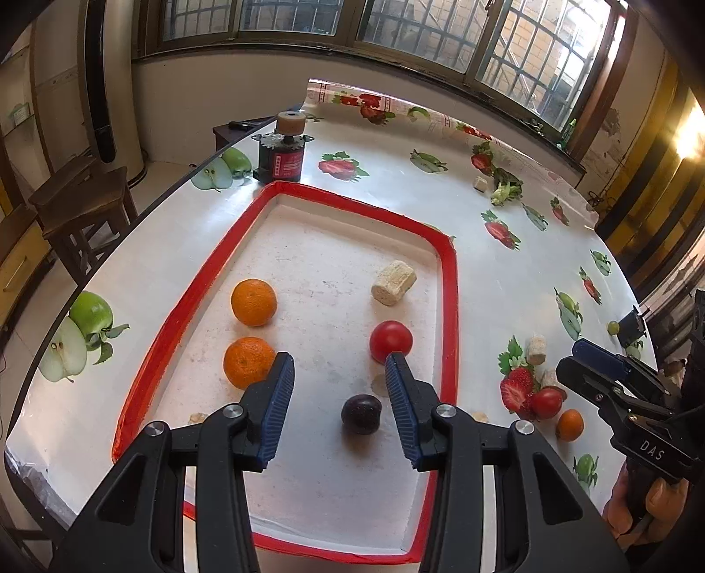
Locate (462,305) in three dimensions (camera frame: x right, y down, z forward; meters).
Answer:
(0.129, 0.017, 0.262)

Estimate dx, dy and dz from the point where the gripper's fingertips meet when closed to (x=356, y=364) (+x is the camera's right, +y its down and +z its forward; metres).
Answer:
(0.014, 0.022, 0.071)

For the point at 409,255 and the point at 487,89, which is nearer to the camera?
the point at 409,255

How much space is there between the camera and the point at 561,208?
0.529m

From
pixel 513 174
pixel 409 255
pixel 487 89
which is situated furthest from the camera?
pixel 487 89

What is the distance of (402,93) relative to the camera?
99.0 centimetres

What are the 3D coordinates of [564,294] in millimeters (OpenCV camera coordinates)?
(363, 8, 325)

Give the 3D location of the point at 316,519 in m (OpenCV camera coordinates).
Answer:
(-0.014, 0.149, 0.128)

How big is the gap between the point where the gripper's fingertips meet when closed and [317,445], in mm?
77

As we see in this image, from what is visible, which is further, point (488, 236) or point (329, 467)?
point (488, 236)

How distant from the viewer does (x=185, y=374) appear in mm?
167

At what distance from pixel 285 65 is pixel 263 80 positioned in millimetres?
147

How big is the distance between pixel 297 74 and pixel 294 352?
136.9 centimetres

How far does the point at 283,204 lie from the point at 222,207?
2.75 inches

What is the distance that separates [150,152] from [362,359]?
2.176 meters

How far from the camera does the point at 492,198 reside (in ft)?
1.415

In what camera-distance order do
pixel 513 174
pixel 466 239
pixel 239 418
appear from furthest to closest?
pixel 513 174, pixel 466 239, pixel 239 418

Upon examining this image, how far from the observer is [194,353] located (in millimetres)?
178

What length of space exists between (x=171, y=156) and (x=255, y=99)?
2.720 ft

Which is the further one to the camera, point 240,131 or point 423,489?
point 240,131

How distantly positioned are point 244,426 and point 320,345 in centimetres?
13.4

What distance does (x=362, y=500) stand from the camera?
14.1cm

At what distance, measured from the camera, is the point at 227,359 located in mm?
157

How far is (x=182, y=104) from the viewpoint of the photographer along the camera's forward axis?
117.0 centimetres

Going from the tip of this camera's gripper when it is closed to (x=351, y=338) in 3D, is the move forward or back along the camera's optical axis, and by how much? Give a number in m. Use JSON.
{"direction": "forward", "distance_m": 0.083}

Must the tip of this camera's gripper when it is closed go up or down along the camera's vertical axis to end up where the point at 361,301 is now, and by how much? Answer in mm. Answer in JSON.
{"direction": "up", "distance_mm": 24}

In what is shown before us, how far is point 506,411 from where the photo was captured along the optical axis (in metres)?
0.199
